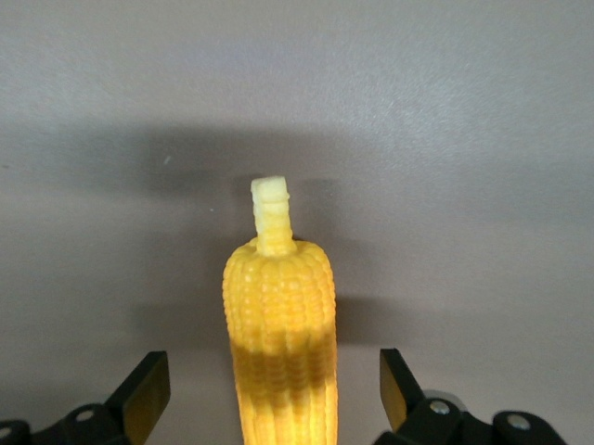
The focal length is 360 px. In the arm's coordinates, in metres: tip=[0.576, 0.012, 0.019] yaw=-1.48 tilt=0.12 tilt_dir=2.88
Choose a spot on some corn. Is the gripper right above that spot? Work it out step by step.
Corn: at (279, 300)
Where the gripper would land: (275, 354)
Error right in the image ≈ 0.004 m
Error up in the image ≈ 0.034 m
Image right, in the arm's axes = (cos(yaw), sin(yaw)) = (cos(-1.48), sin(-1.48)) = (0.091, -0.996)
Image up, in the arm's axes = (-sin(yaw), cos(yaw)) = (0.996, 0.091)
Move = error right × image right + error up × image up = 0.004 × (0.091, -0.996) + 0.034 × (0.996, 0.091) = (0.034, -0.001) m
Goal = tip + move = (0.576, 0.012) + (0.034, -0.001) = (0.610, 0.011) m
Length of the move = √(0.034² + (-0.001)²) = 0.034 m
Lined up (within 0.02 m)? 0.034 ≥ 0.02, so no
